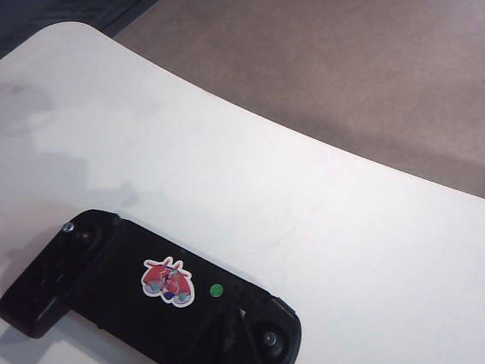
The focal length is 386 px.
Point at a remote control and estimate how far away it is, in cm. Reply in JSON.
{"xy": [150, 303], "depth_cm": 29.4}
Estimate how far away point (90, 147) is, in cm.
40.8
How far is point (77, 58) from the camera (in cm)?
48.3
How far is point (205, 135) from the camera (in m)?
0.416
